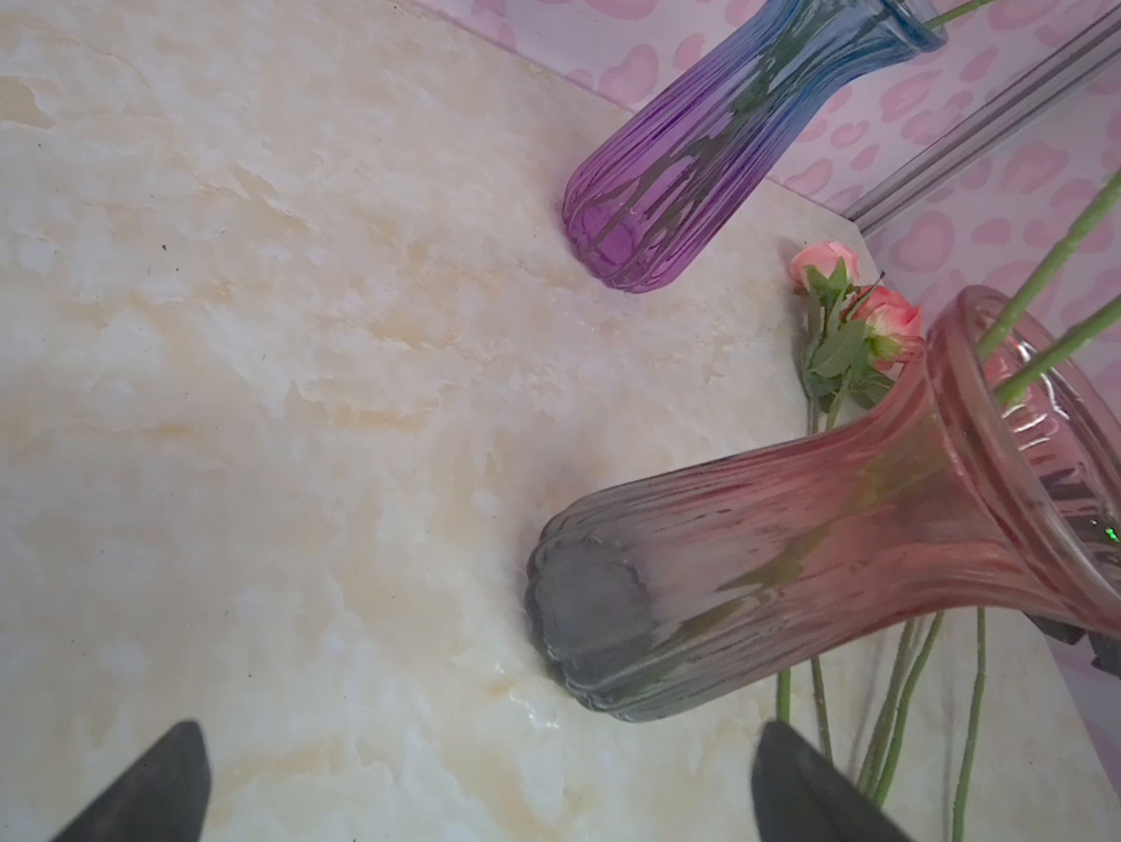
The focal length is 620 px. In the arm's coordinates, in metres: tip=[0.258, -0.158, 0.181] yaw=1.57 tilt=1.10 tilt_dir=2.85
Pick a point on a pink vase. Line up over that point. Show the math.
Pink vase: pixel (861, 540)
Where the gripper would land: (224, 795)
Gap right in the image ≈ 0.148 m
Gap up in the image ≈ 0.062 m
Image right, in the arm's axes = (cos(yaw), sin(yaw)) = (cos(1.57), sin(1.57)) = (0.001, 1.000)
Image up, in the arm's axes = (-sin(yaw), cos(yaw)) = (-1.000, 0.001)
Move = gap right × image right + gap up × image up = 0.148 × (0.001, 1.000) + 0.062 × (-1.000, 0.001) = (-0.062, 0.148) m
Target = tip + move = (0.258, -0.158) + (-0.062, 0.148) = (0.196, -0.010) m
Length of the move = √((-0.062)² + 0.148²) = 0.160 m
Lined up already (within 0.02 m)? 0.160 ≥ 0.02, so no
